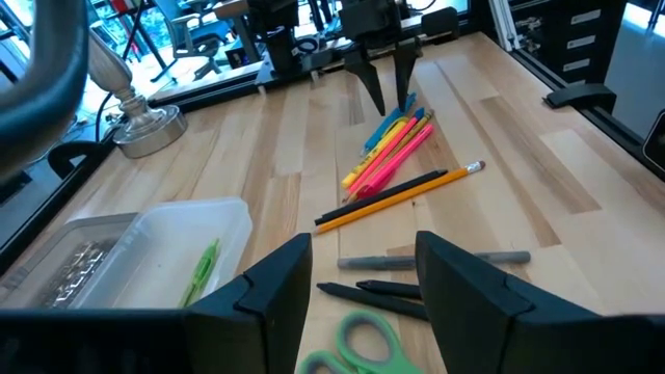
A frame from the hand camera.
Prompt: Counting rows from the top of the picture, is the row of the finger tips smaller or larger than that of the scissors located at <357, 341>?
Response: The row number is smaller for the finger tips.

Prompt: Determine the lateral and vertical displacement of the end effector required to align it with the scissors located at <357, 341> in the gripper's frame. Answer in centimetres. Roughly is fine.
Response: It's 1 centimetre right and 13 centimetres down.

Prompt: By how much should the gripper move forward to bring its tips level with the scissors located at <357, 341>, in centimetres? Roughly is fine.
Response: 10 centimetres or so.

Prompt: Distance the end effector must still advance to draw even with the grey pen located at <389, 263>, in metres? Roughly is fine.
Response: Roughly 0.15 metres.

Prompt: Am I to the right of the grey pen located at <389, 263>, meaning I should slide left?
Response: no

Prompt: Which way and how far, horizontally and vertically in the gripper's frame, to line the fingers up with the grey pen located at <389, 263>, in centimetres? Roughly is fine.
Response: Shift 4 centimetres right and 10 centimetres down.

